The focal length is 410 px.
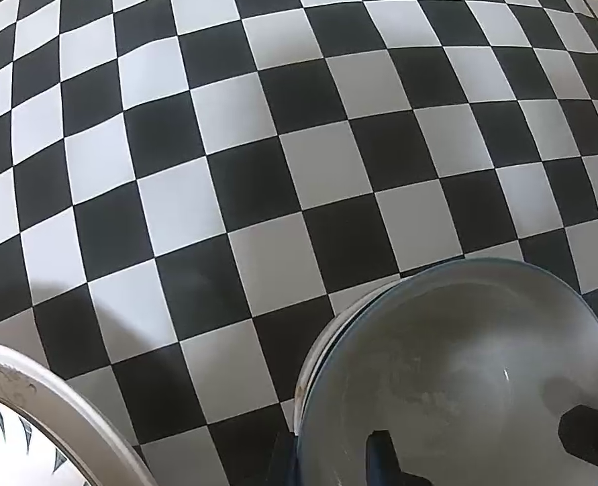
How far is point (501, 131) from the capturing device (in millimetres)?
222

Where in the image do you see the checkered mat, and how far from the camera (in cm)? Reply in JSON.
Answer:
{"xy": [260, 148], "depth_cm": 21.0}

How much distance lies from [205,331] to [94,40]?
0.198 meters

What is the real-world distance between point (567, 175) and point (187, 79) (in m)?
0.234

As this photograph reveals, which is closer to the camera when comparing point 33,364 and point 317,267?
point 33,364

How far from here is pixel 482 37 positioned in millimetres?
235

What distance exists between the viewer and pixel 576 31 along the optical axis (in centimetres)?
24.8

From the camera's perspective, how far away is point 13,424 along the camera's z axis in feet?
0.482

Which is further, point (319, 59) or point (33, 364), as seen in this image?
point (319, 59)

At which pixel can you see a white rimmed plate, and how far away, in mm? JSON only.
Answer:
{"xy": [12, 376], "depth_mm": 138}

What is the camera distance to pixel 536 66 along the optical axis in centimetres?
23.5

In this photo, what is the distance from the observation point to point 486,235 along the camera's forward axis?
0.210 metres

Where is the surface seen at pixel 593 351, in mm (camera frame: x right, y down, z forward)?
(99, 31, 109)

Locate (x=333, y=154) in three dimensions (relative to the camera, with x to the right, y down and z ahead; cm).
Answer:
(1.7, -4.6, 21.1)

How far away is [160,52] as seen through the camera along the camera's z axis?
0.217 metres

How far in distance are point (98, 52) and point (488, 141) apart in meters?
0.240

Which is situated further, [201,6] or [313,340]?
[201,6]

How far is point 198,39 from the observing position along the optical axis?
0.220 meters

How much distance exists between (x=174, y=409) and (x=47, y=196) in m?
0.137
